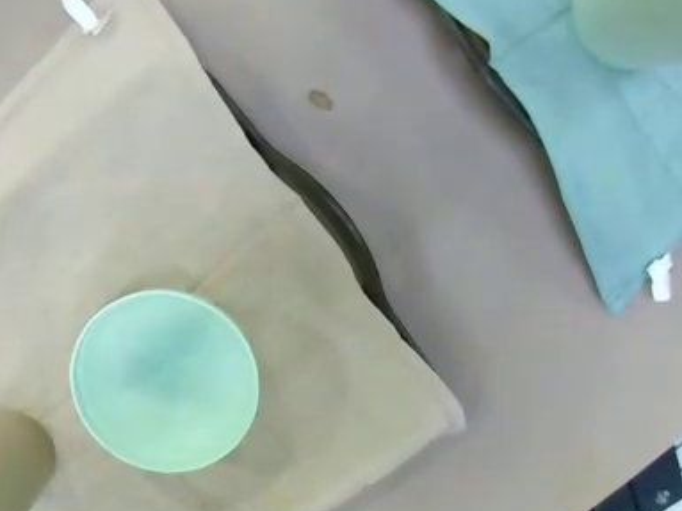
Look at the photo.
For my lab report, what is the width of the bowl?
1: 8.1 centimetres
2: 11.5 centimetres
=> 2: 11.5 centimetres
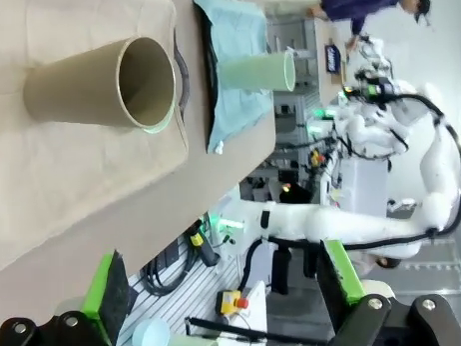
For my lab report, what is the width of the tan cup?
1: 3.4 centimetres
2: 7.2 centimetres
=> 2: 7.2 centimetres
